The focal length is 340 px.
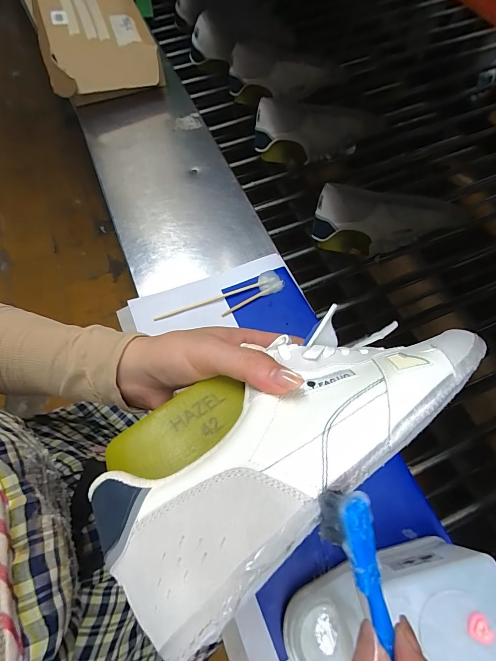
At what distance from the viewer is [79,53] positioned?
2.276ft

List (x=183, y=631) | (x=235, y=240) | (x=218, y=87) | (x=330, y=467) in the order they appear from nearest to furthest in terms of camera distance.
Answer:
(x=183, y=631)
(x=330, y=467)
(x=235, y=240)
(x=218, y=87)

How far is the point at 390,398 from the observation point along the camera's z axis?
7.06 inches

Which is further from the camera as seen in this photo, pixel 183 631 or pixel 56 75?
pixel 56 75

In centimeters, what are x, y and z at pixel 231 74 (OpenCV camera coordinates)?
(-3.5, -55.3, 73.4)

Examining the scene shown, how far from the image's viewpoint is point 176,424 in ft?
0.631

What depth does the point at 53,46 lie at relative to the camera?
2.349ft

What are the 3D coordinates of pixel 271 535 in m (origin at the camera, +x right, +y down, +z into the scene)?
(0.010, 0.085, 0.140)

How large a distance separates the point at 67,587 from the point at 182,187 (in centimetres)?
59.7

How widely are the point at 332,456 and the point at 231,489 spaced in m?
0.050

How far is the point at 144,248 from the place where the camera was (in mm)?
563

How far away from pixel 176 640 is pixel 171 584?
0.73 inches

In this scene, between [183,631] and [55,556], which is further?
[55,556]

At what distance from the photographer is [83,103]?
71.5 centimetres

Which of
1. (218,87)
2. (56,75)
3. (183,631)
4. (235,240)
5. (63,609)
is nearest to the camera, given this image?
(183,631)

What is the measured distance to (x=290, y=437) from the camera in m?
0.170

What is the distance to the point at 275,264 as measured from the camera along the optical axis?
54.5cm

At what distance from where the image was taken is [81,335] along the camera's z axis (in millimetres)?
264

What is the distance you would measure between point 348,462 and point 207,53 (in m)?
0.948

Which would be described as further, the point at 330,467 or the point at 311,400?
the point at 311,400

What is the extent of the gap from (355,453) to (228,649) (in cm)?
32.1

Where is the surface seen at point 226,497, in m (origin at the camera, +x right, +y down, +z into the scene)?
(-0.009, 0.073, 0.148)

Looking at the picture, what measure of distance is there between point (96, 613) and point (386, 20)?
145.2 cm
